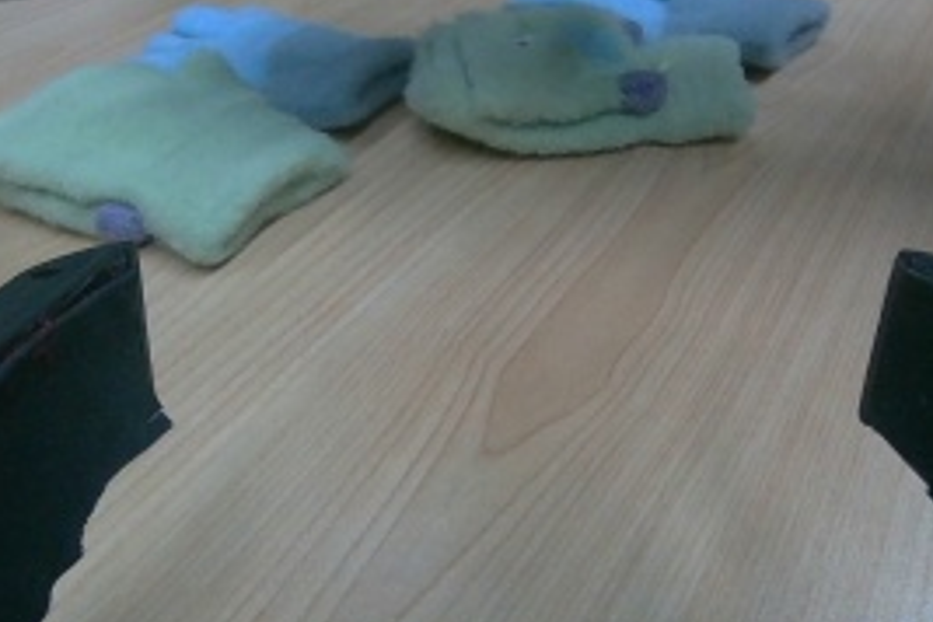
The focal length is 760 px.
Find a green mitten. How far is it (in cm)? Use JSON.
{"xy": [141, 155], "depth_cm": 22.8}
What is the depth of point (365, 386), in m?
0.178
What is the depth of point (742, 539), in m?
0.143
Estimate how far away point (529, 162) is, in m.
0.250
